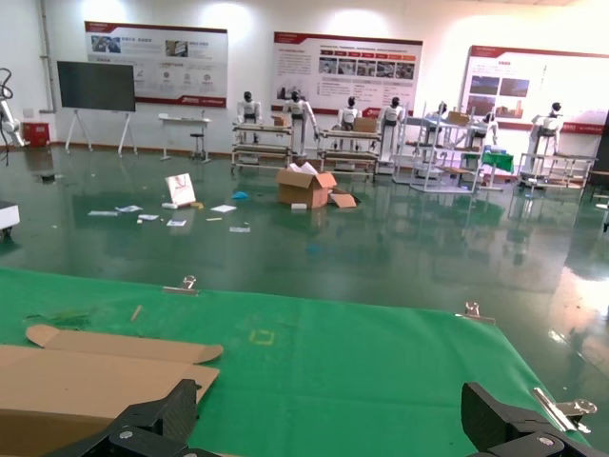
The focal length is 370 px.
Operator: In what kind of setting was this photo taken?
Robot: The photo shows a large indoor room with a shiny green floor, white walls and several robots near the far wall.
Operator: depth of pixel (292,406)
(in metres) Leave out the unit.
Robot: 0.49
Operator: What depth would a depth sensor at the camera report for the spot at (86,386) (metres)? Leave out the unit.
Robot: 0.45
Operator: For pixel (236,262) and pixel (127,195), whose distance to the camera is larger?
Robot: pixel (127,195)
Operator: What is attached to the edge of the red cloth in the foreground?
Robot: The cloth is green; metal clips are attached.
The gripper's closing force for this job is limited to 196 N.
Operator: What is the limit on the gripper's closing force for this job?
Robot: The gripper's closing force is limited to 196 N.
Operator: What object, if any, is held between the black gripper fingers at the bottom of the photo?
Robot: The gripper fingers are not holding anything between them.
